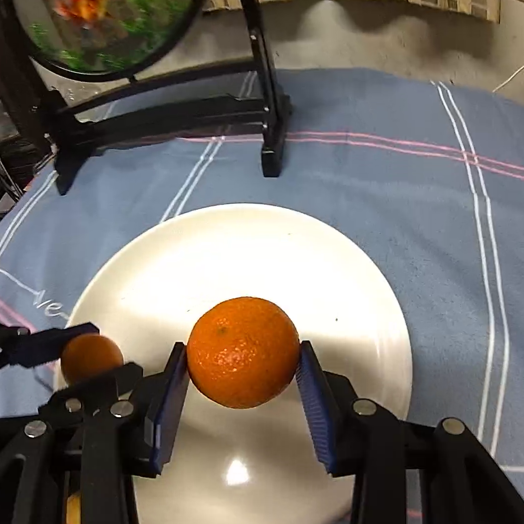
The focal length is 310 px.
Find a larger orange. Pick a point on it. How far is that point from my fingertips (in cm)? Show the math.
Where the fingertips would meet: at (247, 357), depth ≈ 12.9 cm
Larger orange: at (243, 352), depth ≈ 9.9 cm
Ahead = object depth − fingertip depth = 9.9 − 12.9 = -3.0 cm
Right of the fingertips ≈ -0.2 cm
Down from the fingertips ≈ -1.0 cm
Distance = √(ahead² + right² + down²) = √((-3.0)² + (-0.2)² + (-1.0)²) = 3.2 cm
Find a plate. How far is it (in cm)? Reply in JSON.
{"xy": [249, 241], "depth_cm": 24.8}
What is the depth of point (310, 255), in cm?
22.5
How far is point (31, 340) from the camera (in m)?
0.13
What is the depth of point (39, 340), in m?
0.14
